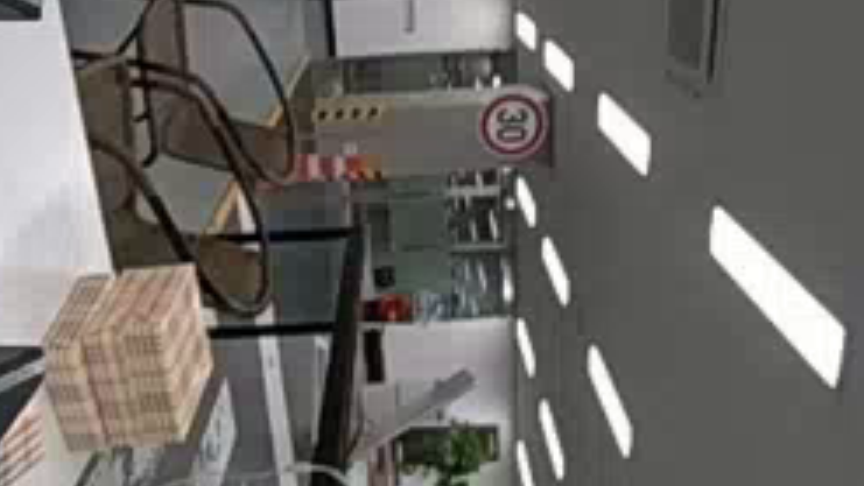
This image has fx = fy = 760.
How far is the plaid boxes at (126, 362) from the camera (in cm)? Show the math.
Physical size ≈ 13.8 cm
Edges: (118, 273), (134, 447)
Apparent size = √((134 - 118)² + (447 - 273)²) = 175 px
Depth = focal length × physical size / apparent size = 760 × 13.8 / 175 = 59.9 cm
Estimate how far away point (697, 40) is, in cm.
396.0
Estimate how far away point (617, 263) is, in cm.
557.1
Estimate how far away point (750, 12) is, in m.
3.404
